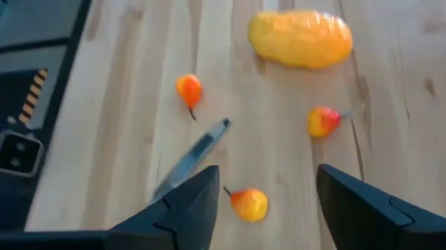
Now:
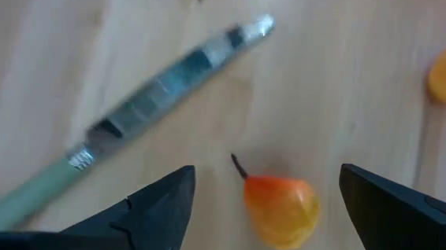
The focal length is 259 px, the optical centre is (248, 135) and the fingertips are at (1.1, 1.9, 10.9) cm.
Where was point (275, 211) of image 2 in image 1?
[244, 204]
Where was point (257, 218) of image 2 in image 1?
[237, 210]
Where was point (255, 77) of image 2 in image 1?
[228, 146]
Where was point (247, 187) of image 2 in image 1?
[231, 198]
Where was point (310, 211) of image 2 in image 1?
[260, 202]
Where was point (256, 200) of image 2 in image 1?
[235, 203]
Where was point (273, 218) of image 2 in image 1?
[243, 208]
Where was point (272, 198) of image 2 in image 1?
[242, 200]
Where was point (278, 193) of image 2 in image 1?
[245, 197]
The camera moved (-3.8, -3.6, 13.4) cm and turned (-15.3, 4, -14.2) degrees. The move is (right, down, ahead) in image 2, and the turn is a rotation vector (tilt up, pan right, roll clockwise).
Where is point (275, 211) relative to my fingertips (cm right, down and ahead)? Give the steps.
Match in image 1: (244, 204)
Lens distortion: small
Corrected for the turn = (244, 204) rotated by (15.3, -4, 14.2) degrees = (218, 129)
Shift in y = 129 - 211 = -82 px
Pixels from centre = 129 - 135 = -6 px
Depth = (focal length · move down - pixels from centre · move ahead) / shift = (259 · (-3.6) - (-6) · 13.4) / (-82) = (-932.4 - (-80.4)) / (-82) = -852 / (-82) = 10.4 cm
Right of the camera = (x - centre x) · depth / focal length = (275 - 248) · 10.4 / 259 = 1.1 cm
Down from the camera = (y - centre y) · depth / focal length = (211 - 135) · 10.4 / 259 = 3.1 cm
From the fingertips = (right, down, depth) - fingertips = (1.1, 3.1, 10.4) - (1.1, 1.9, 10.9) = (0.0, 1.2, -0.5) cm
Between the fingers? yes
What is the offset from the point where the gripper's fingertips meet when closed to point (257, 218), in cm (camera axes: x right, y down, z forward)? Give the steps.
Match in image 1: (237, 210)
Lens distortion: small
Corrected for the turn = (237, 210) rotated by (15.3, -4, 14.2) degrees = (210, 133)
Shift in y = 133 - 218 = -85 px
Pixels from centre = 133 - 135 = -2 px
Depth = (focal length · move down - pixels from centre · move ahead) / shift = (259 · (-3.6) - (-2) · 13.4) / (-85) = (-932.4 - (-26.8)) / (-85) = -905.6 / (-85) = 10.7 cm
Right of the camera = (x - centre x) · depth / focal length = (257 - 248) · 10.7 / 259 = 0.4 cm
Down from the camera = (y - centre y) · depth / focal length = (218 - 135) · 10.7 / 259 = 3.4 cm
From the fingertips = (right, down, depth) - fingertips = (0.4, 3.4, 10.7) - (1.1, 1.9, 10.9) = (-0.7, 1.5, -0.2) cm
Between the fingers? maybe
